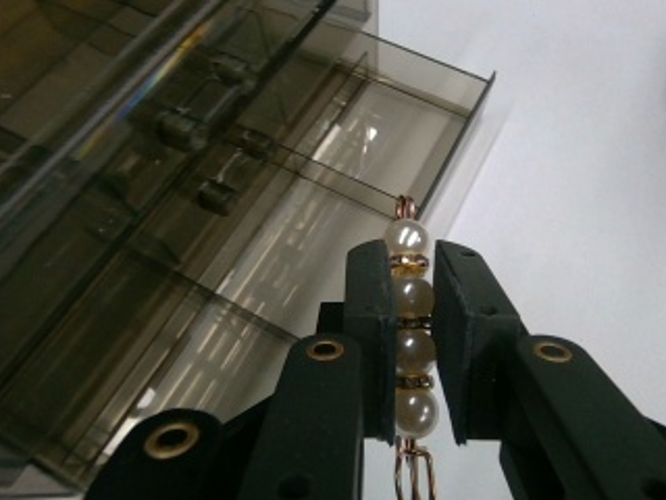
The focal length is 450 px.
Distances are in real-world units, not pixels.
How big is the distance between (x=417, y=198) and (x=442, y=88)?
0.059 meters

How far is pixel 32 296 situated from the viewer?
0.378 feet

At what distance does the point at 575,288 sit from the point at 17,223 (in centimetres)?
19.4

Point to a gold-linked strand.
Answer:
(408, 321)

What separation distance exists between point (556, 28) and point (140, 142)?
0.817ft

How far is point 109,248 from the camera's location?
0.429ft

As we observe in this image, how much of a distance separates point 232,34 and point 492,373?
0.120 m

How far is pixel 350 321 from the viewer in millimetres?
77

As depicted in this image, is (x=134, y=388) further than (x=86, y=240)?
Yes

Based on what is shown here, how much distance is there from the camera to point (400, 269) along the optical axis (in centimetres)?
9.3

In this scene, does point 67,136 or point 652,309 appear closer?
point 67,136

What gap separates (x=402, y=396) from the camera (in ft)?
0.283

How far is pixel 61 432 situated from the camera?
0.481 ft

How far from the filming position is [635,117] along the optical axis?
0.738 feet

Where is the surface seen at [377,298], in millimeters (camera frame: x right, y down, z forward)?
(8, 9, 80)

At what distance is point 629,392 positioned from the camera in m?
0.168

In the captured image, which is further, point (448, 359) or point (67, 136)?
point (67, 136)

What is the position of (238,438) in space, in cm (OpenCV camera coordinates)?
(-1.3, 2.6, 6.4)
